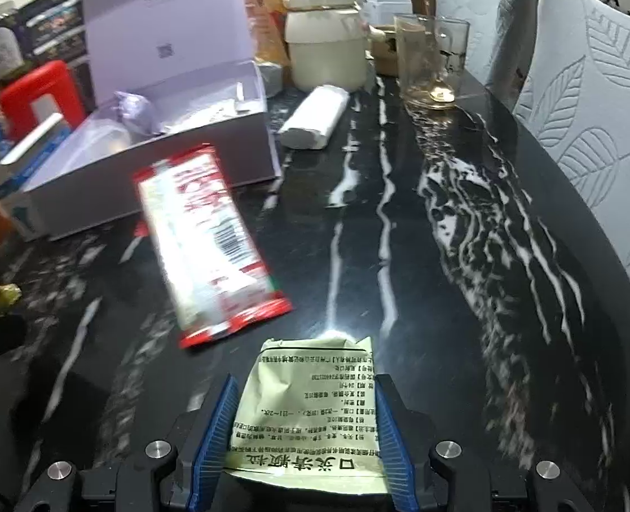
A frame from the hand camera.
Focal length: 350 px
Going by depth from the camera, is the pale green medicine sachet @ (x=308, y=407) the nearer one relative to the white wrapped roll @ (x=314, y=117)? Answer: yep
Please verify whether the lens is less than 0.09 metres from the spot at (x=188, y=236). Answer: nope
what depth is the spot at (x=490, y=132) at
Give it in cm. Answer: approx. 31.8 centimetres
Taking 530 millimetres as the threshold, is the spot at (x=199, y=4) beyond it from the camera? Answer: nope
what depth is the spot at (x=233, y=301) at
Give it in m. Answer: approx. 0.176 metres
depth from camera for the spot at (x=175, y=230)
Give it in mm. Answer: approx. 194 millimetres
